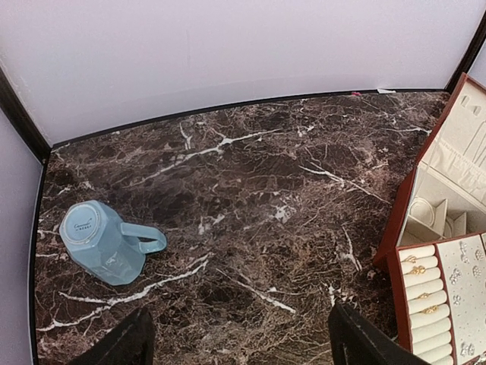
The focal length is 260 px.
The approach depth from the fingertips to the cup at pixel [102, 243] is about 5.1 in.
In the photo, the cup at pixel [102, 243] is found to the left of the gripper.
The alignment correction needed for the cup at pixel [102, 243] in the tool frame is 5.5 in left and 2.6 in down.
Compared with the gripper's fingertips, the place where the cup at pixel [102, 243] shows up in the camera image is higher.
